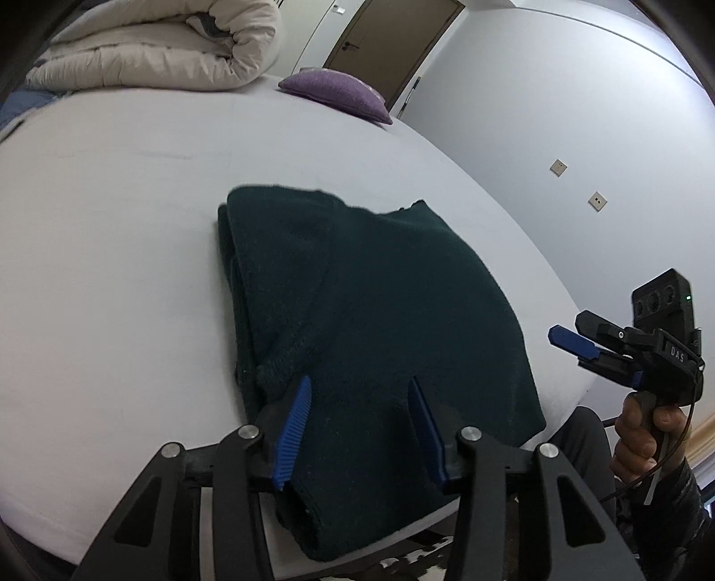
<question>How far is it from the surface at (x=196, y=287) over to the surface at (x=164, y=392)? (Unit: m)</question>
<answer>0.073</answer>
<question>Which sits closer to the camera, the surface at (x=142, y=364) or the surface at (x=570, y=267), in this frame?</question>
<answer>surface at (x=142, y=364)</answer>
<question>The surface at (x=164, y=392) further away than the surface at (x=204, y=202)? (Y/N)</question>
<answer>N</answer>
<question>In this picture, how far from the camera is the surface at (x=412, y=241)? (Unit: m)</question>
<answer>0.224</answer>
